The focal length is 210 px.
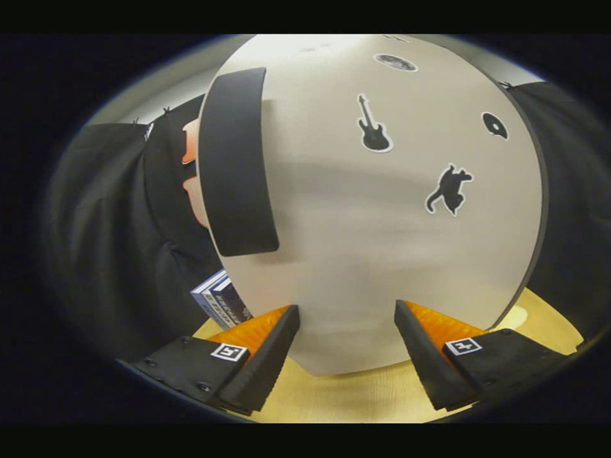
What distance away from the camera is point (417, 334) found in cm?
8.8

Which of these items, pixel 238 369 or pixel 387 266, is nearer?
pixel 238 369

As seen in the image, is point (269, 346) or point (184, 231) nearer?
point (269, 346)

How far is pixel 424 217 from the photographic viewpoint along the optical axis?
11.8 centimetres

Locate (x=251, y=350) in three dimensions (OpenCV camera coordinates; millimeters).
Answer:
(-31, 70, 88)

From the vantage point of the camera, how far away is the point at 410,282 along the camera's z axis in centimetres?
13.8

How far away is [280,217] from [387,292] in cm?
10.1

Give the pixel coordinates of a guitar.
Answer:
[375, 139]

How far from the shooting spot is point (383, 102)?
0.305 ft

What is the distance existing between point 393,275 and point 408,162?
9.0cm

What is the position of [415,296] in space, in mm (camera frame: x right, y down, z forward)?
(87, 63, 143)

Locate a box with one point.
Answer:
(220, 300)

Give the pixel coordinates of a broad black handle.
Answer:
(236,162)

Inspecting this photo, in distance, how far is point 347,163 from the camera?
0.359 feet

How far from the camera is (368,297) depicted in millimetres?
144

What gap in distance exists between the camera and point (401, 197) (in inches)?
4.50

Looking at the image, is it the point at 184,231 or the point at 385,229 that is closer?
the point at 385,229

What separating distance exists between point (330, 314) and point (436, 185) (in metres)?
0.14

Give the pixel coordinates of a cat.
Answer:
(449, 189)

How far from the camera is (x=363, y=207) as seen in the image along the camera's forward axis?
4.66 inches

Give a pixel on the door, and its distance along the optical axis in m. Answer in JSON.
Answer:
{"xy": [370, 254], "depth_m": 0.130}

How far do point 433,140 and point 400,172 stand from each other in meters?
0.03
